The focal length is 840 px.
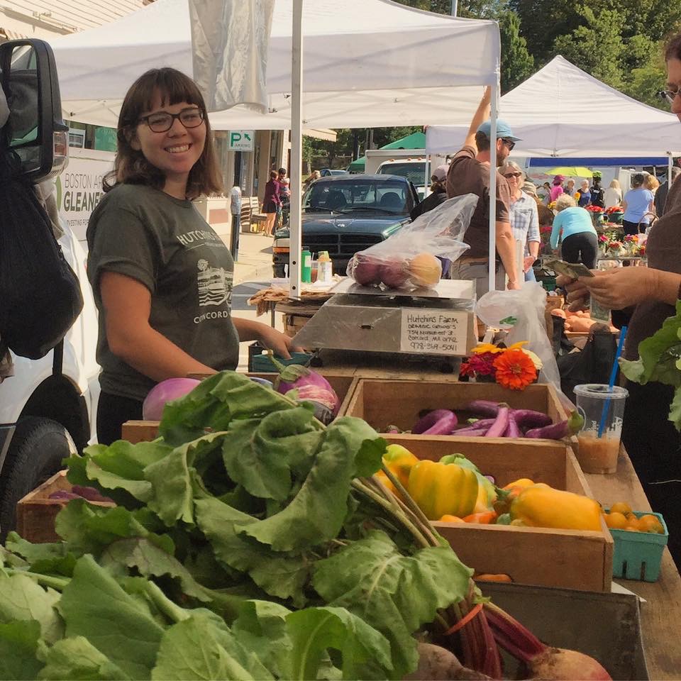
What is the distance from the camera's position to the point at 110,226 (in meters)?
2.39

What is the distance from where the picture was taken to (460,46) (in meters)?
5.67

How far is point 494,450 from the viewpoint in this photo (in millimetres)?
2184

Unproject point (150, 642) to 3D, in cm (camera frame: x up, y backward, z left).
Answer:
(-32, -90, 20)

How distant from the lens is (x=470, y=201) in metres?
4.22

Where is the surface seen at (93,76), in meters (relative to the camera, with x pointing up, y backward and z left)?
(1.96, -6.22, 1.83)

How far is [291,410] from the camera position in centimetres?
129

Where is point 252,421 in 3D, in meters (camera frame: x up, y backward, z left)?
(-0.13, -1.31, 0.14)

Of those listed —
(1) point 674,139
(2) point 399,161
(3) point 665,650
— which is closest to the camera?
(3) point 665,650

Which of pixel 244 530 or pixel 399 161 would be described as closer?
pixel 244 530

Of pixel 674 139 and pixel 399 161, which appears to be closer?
pixel 674 139

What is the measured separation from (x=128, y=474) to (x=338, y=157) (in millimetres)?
56872

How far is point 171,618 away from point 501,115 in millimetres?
12481

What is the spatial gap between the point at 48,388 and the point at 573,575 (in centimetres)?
258

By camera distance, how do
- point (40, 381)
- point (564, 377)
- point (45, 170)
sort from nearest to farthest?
point (45, 170)
point (40, 381)
point (564, 377)

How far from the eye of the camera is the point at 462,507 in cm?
176

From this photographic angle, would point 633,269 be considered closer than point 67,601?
No

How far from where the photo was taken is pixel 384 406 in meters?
2.87

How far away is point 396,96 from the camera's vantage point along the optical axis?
9.34 meters

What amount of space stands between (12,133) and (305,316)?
8.50ft

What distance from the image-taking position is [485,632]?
121cm

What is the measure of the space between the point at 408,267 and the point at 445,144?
35.4ft

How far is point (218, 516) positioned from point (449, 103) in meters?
9.02
